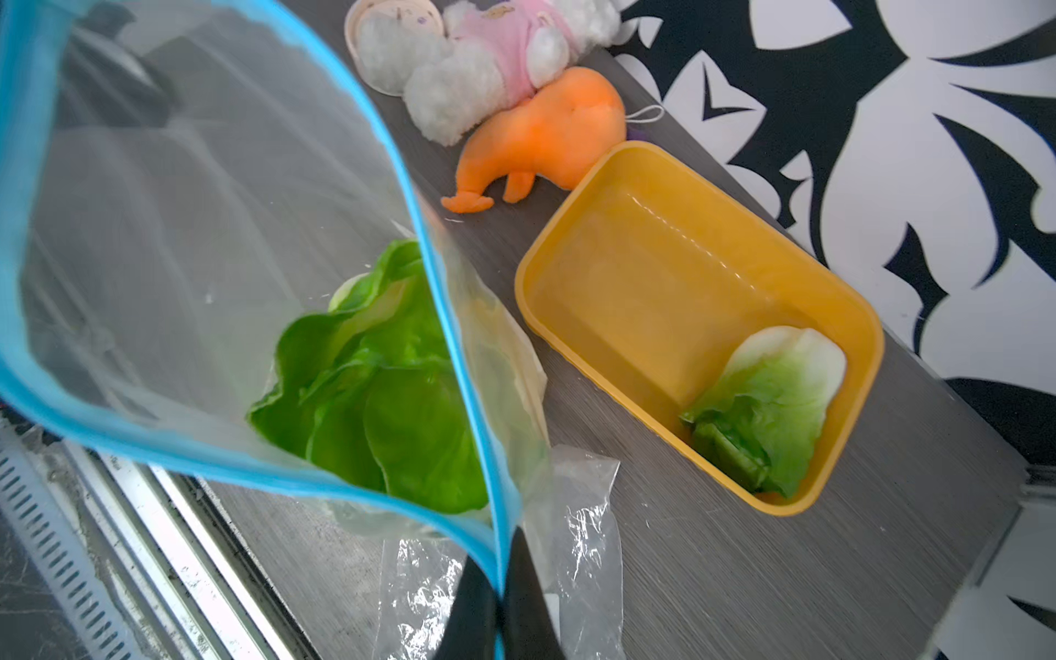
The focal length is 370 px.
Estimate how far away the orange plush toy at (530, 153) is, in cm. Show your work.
True size ~ 21.8 cm
Edges: (444, 207), (619, 98)
Size in pixels = sqrt((619 - 444)**2 + (207 - 98)**2) = 206 px
Depth = focal length * true size / size in pixels = 370 * 21.8 / 206 = 39.2 cm
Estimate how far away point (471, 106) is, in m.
0.364
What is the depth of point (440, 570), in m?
0.367
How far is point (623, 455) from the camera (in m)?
0.408
